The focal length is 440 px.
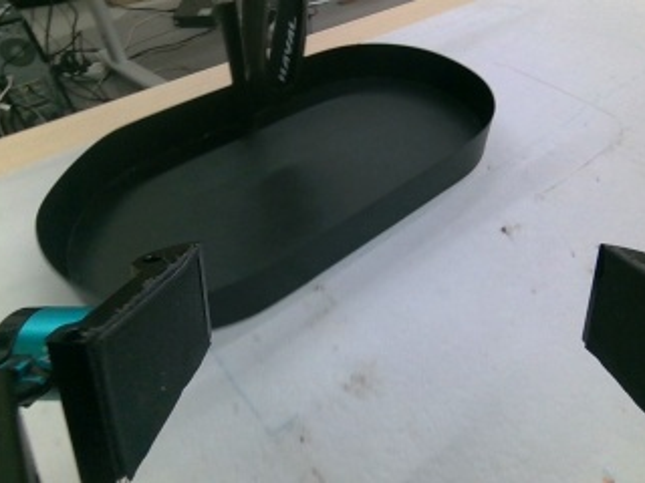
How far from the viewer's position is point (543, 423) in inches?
6.95

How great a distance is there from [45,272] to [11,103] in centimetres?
137.5

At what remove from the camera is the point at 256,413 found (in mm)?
187

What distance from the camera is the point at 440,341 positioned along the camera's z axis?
205 mm

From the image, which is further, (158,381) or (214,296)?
(214,296)

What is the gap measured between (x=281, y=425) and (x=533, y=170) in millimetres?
226

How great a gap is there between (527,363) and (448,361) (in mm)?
36

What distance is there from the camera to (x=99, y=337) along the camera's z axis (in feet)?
0.206

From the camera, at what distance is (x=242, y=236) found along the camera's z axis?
254 mm

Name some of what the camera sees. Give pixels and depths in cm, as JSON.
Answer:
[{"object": "tray", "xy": [269, 190], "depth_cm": 27.9}]

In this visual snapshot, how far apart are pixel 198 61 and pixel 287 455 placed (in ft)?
6.192

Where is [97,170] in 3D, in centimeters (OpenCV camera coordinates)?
(-13.4, -4.3, 27.2)

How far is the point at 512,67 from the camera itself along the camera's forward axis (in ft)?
1.243

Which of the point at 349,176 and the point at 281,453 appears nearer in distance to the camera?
the point at 281,453

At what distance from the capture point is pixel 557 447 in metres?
0.170

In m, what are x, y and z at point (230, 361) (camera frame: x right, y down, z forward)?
(-0.042, 0.055, 0.204)

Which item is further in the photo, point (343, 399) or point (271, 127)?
point (271, 127)

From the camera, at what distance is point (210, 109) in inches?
12.20
